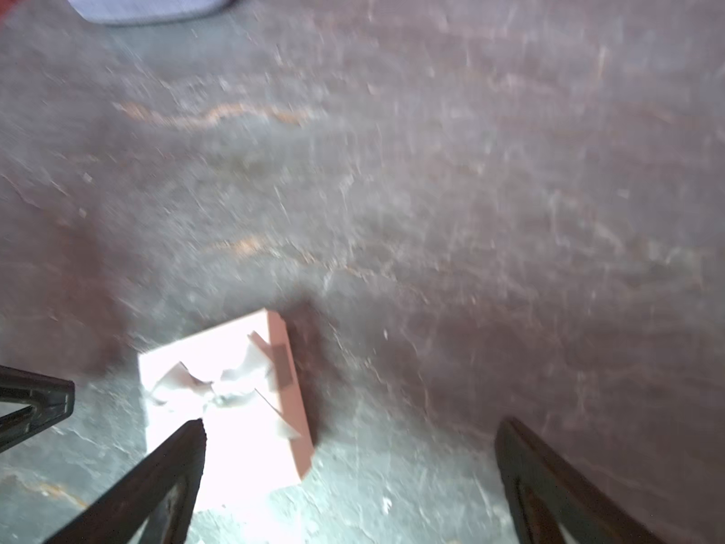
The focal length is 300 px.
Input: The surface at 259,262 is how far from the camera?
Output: 20.0 centimetres
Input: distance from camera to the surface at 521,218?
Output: 19.1 centimetres
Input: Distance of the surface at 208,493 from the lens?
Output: 13.6 centimetres
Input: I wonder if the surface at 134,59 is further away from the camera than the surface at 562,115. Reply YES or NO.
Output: YES
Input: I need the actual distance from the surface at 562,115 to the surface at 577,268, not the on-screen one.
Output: 9.7 centimetres
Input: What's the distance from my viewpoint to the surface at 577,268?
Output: 18.1 centimetres
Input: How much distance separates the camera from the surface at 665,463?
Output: 15.5 centimetres
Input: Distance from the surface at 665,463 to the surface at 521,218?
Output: 13.0 centimetres
